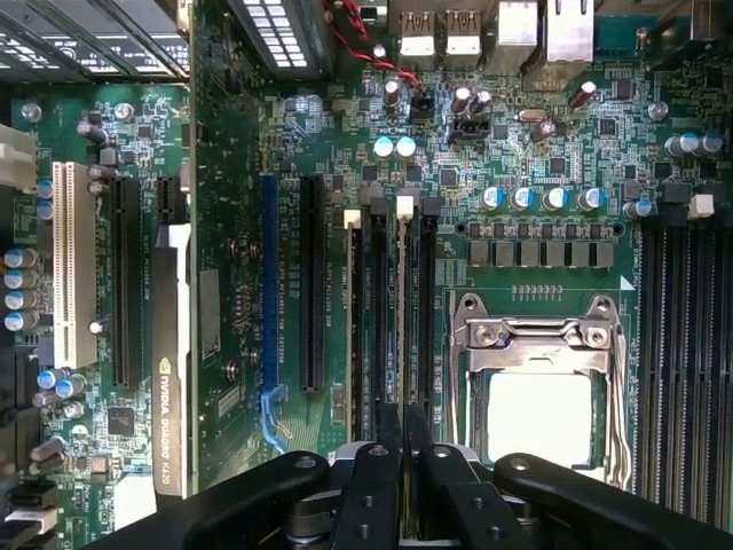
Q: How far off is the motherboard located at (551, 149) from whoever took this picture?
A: The camera sees the motherboard located at (551, 149) at a depth of 190 mm.
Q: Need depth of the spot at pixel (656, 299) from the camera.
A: The camera is separated from the spot at pixel (656, 299) by 189 mm.
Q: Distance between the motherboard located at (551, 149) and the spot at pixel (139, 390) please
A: distance from the motherboard located at (551, 149) to the spot at pixel (139, 390) is roughly 208 mm
